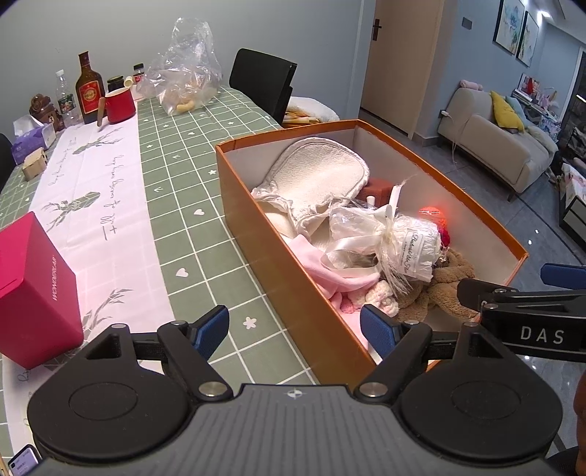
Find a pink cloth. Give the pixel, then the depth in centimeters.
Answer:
(322, 271), 21.8 centimeters

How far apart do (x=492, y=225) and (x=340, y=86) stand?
4.490 feet

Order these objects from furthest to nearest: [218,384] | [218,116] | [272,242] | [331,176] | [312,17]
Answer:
[312,17] > [218,116] > [331,176] > [272,242] > [218,384]

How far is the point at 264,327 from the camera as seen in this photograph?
267 millimetres

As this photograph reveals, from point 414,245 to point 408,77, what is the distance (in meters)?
2.547

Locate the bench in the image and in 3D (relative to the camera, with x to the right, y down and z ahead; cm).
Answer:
[175, 204], at (-17.9, -6.0, 38.5)

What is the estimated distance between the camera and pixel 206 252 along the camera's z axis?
0.327m

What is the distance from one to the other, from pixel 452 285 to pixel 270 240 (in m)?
0.183

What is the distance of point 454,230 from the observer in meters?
0.278

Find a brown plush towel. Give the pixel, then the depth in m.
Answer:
(446,282), 0.241 m

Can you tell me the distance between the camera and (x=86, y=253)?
12.23 inches

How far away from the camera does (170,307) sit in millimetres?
273

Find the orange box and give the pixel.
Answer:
(293, 278)

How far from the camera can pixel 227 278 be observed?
305 mm

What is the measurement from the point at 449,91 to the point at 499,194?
3.318 ft

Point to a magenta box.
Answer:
(35, 289)

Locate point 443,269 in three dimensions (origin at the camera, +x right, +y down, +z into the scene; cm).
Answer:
(15.1, 2.5, 24.8)

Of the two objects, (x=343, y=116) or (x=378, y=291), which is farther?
(x=343, y=116)

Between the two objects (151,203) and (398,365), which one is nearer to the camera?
(398,365)

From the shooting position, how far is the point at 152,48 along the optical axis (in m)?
0.711

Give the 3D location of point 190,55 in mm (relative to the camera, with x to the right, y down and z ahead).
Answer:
(-346, -631, 702)

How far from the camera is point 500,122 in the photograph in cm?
189.7
